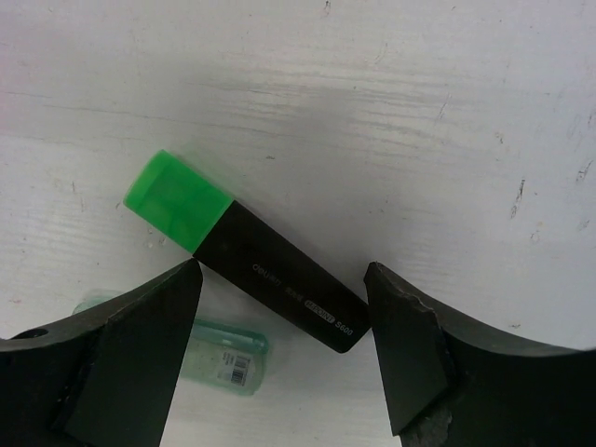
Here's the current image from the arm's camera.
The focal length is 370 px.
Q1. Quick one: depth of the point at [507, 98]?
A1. 5.1 inches

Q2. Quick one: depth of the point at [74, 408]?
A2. 2.6 inches

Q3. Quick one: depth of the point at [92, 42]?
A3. 5.2 inches

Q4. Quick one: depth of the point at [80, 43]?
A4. 5.2 inches

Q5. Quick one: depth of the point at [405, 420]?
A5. 3.8 inches

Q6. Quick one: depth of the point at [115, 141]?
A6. 5.6 inches

